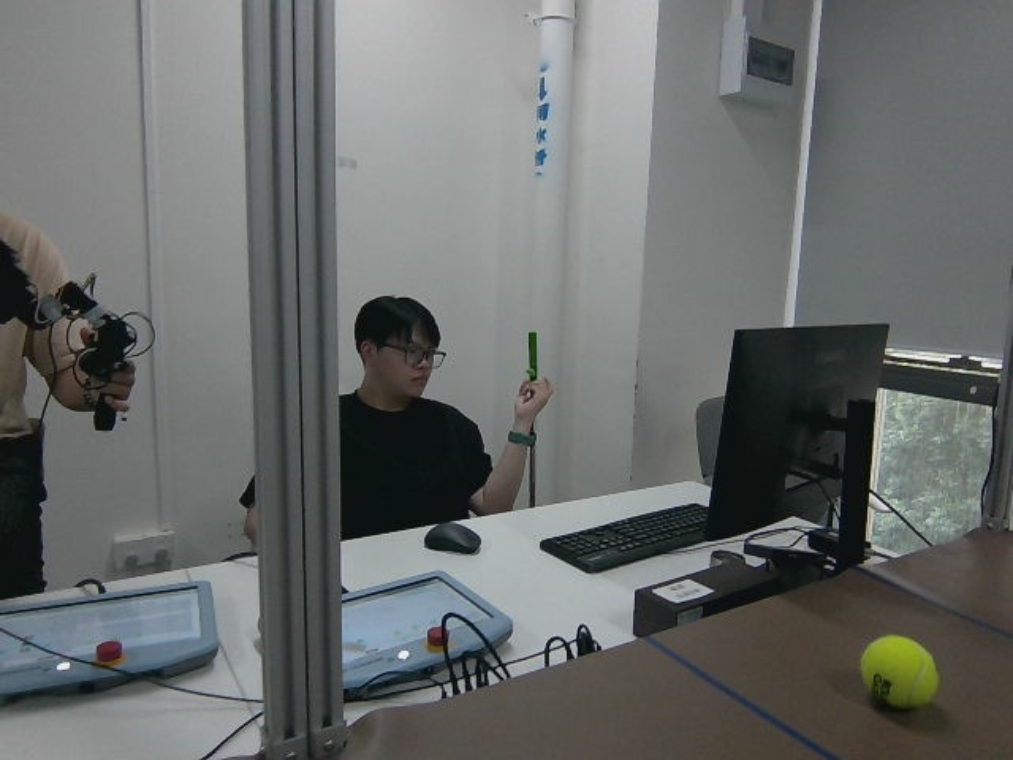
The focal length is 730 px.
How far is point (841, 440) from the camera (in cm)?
126.1
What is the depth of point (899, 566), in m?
1.070
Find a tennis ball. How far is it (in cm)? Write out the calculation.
Position in the image: (898, 665)
Edges: (899, 635), (899, 708)
Apparent span = 708 - 635 = 73 px
Actual span ~ 6.8 cm
Distance = focal length * actual span / apparent span = 730 * 6.8 / 73 = 68.0 cm
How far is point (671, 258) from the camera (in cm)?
250.6
